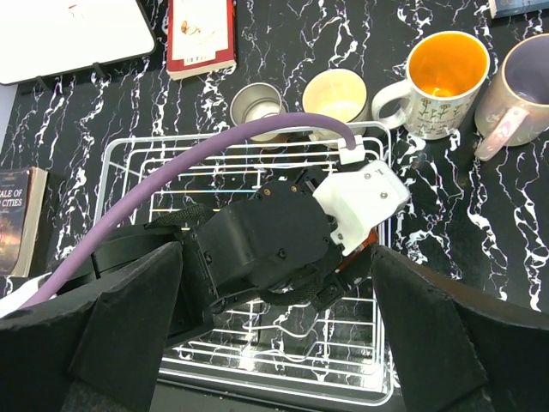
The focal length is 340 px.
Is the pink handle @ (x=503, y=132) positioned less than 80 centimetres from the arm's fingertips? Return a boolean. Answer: True
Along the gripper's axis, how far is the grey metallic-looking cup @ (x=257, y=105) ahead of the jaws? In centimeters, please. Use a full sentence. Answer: Looking down the gripper's axis, the fingertips are behind the grey metallic-looking cup @ (x=257, y=105) by 38.5 centimetres.
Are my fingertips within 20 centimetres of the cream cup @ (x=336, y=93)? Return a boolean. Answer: False
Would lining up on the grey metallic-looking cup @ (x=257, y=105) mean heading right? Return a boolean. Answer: False
